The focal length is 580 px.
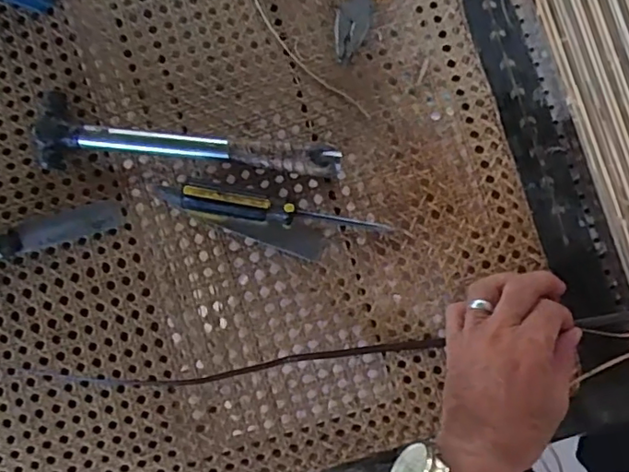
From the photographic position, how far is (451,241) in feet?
1.510

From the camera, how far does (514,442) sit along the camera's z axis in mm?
375

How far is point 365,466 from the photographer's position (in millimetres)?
446

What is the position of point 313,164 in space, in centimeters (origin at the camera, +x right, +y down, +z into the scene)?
(-0.1, -5.5, 44.4)

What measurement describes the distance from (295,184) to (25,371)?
25.7 cm

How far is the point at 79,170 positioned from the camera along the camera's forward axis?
46.5cm

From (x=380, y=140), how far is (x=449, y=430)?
0.225 meters

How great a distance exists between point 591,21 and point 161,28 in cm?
34.9

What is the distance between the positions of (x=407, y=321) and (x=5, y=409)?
0.321m

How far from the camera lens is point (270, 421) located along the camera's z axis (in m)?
0.448

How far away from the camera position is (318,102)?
0.469m

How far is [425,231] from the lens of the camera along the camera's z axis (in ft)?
1.511

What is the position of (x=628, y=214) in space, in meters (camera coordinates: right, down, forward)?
(0.249, -0.017, 0.457)

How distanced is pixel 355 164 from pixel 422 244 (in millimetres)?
84

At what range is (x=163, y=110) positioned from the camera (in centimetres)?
46.9

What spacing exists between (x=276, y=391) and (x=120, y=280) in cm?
15.1

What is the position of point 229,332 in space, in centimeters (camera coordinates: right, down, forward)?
(-6.7, 7.6, 45.4)

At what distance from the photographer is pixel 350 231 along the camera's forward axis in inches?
18.12
